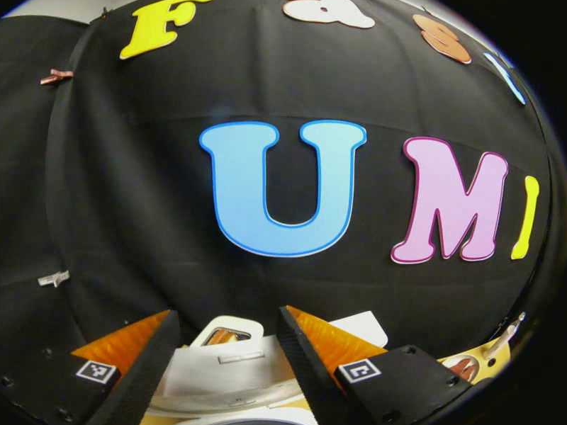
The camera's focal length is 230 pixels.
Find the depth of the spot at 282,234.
17.3 in
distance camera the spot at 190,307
19.3 in
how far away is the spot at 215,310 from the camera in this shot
19.1 in
